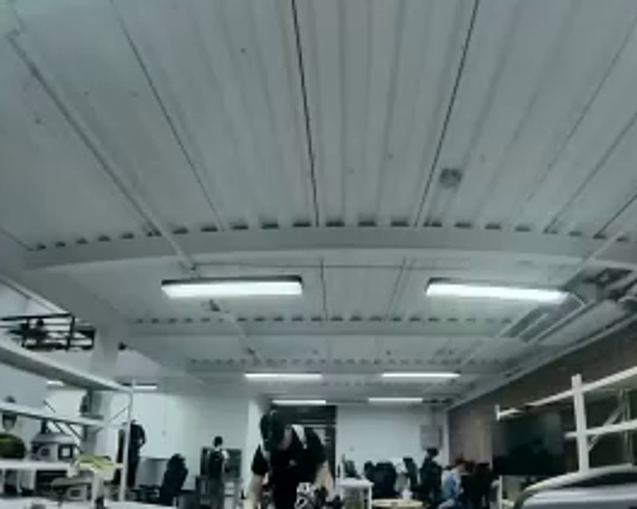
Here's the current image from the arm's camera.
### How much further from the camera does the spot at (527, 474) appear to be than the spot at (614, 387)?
0.58 metres

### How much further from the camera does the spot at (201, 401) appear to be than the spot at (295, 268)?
1.79 metres

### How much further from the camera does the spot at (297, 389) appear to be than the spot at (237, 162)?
2.98 metres

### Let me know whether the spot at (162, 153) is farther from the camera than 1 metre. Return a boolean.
true

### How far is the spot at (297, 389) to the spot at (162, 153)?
4.19 metres

